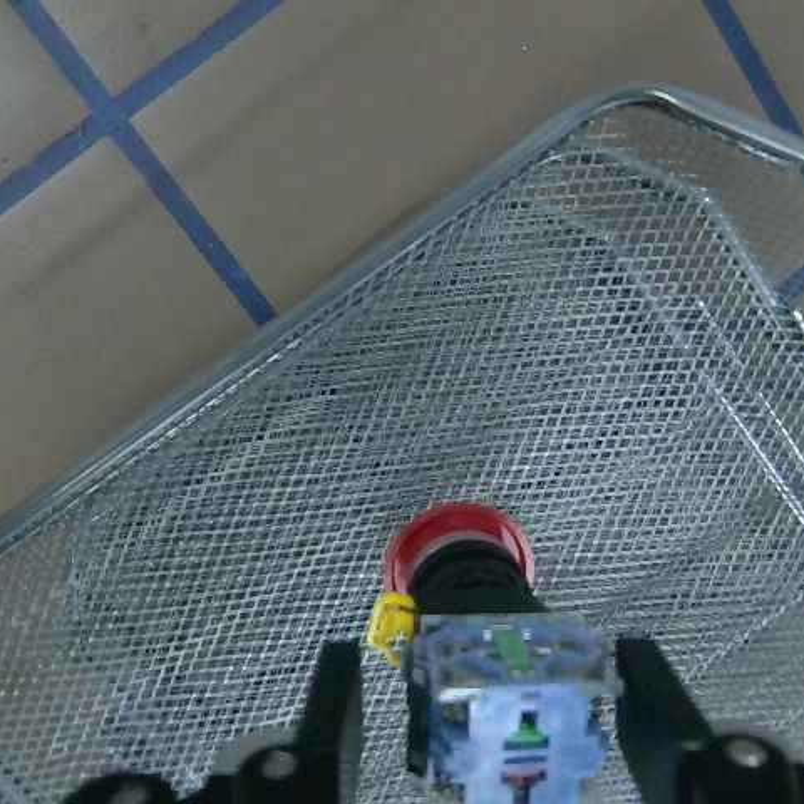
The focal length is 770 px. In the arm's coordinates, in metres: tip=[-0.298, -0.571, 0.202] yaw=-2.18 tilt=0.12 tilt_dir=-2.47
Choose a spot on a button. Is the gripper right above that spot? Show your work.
Button: pixel (461, 546)
Spot straight below the gripper: (489, 687)
Gap right in the image ≈ 0.009 m, after correcting for the viewing angle (in raw pixels, the point is left of the landing spot)
Gap up in the image ≈ 0.000 m
Image right, in the arm's axes = (cos(yaw), sin(yaw)) = (cos(-2.18), sin(-2.18)) = (-0.572, -0.820)
Image up, in the arm's axes = (-sin(yaw), cos(yaw)) = (0.820, -0.572)
Move = gap right × image right + gap up × image up = 0.009 × (-0.572, -0.820) + 0.000 × (0.820, -0.572) = (-0.005, -0.007) m
New position = tip + move = (-0.298, -0.571) + (-0.005, -0.007) = (-0.303, -0.578) m
Distance to move = √((-0.005)² + (-0.007)²) = 0.009 m
Lined up (within 0.02 m)? 0.009 < 0.02, so yes
